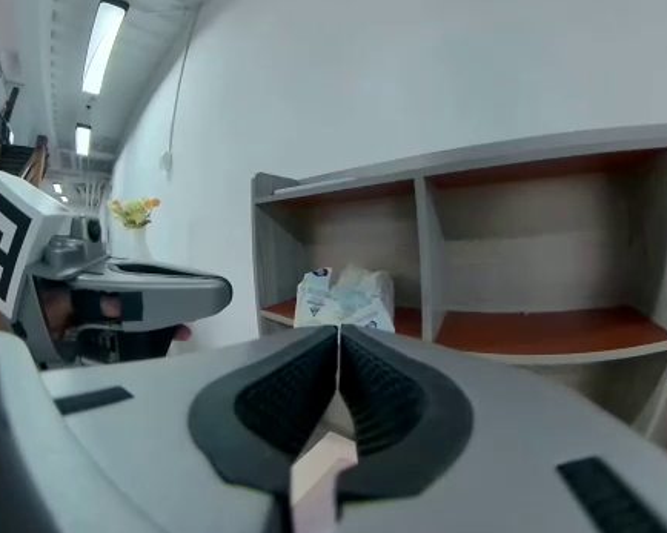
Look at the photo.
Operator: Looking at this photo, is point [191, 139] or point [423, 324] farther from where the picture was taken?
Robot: The farther one is point [191, 139].
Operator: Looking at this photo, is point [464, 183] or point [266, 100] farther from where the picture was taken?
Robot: The farther one is point [266, 100].
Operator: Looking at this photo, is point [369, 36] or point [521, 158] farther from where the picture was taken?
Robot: The farther one is point [369, 36].
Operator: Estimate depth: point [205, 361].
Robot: The depth is 7.0 centimetres.
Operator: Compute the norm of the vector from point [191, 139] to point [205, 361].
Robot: 118.5 centimetres or so.
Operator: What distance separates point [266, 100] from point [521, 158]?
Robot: About 67.3 centimetres apart.
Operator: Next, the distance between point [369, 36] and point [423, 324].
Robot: ~58.5 centimetres
